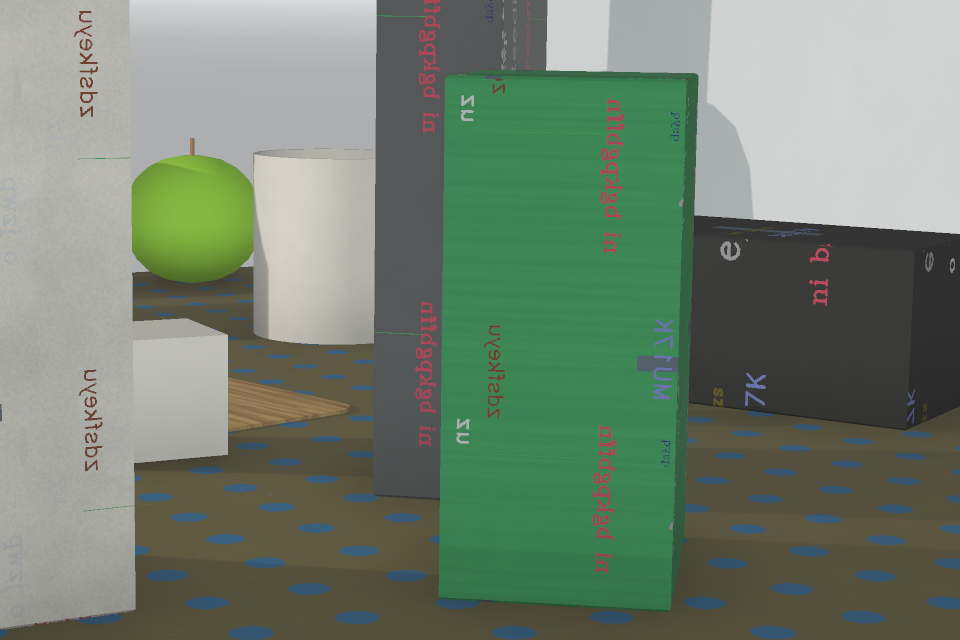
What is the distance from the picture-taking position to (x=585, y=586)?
53.2 centimetres

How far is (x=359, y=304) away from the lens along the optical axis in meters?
0.966

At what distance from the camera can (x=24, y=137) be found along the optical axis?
1.611 ft

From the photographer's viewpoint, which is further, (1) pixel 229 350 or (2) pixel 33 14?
(1) pixel 229 350

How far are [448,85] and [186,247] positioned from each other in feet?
2.149

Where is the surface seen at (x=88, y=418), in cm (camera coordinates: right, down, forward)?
(-10.0, 2.5, 50.9)

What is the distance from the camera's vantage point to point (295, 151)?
1024 millimetres

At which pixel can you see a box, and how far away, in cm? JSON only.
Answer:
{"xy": [566, 336], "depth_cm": 52.3}

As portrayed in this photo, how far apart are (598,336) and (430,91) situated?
0.470ft

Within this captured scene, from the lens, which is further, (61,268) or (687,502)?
(687,502)

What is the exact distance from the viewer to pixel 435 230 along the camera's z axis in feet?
2.096

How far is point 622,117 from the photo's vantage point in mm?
513

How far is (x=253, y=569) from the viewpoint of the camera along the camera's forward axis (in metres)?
0.566

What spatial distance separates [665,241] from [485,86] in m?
0.062

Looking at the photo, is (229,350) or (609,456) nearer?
(609,456)

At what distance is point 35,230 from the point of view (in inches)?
19.51

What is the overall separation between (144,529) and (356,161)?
377 millimetres

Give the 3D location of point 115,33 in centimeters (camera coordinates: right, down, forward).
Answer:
(-9.1, -7.2, 49.9)
